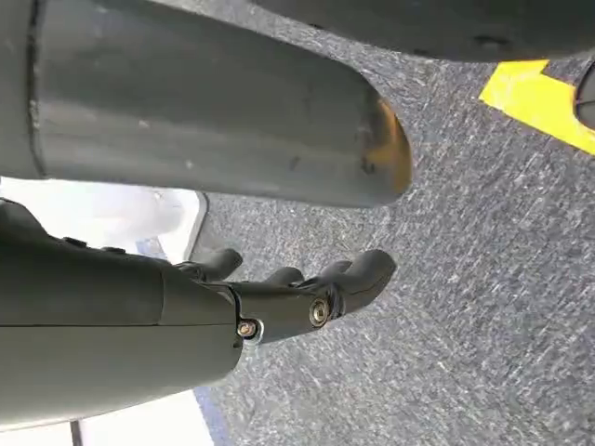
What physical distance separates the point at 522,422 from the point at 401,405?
0.158 m

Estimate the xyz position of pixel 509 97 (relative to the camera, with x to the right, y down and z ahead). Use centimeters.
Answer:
(23.7, -14.1, 45.9)

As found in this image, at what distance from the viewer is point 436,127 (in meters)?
0.527

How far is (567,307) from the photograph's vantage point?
1.352 ft

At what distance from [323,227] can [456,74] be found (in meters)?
0.302

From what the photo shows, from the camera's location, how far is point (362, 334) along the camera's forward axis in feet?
2.016

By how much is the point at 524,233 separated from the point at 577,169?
8.1 cm

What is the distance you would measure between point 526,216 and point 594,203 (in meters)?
0.061

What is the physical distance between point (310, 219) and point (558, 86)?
15.76 inches

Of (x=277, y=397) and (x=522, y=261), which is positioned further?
(x=277, y=397)

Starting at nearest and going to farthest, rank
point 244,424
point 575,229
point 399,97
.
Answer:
point 575,229 < point 399,97 < point 244,424

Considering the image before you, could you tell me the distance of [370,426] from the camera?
598mm

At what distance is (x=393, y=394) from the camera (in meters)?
0.569

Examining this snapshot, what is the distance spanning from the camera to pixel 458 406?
1.623 feet

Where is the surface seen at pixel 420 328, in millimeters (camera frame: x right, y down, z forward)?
(163, 140, 539)

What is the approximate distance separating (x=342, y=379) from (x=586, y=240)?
39.7 centimetres

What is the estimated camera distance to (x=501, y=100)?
0.465 metres

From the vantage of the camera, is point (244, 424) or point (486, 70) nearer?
point (486, 70)

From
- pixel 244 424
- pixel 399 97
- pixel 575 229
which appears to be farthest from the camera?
pixel 244 424

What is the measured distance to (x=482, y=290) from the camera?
47.8cm

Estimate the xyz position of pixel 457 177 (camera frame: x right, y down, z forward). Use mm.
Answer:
(197, -57, 504)

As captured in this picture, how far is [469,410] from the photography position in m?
0.484

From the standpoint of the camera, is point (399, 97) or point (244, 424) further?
point (244, 424)
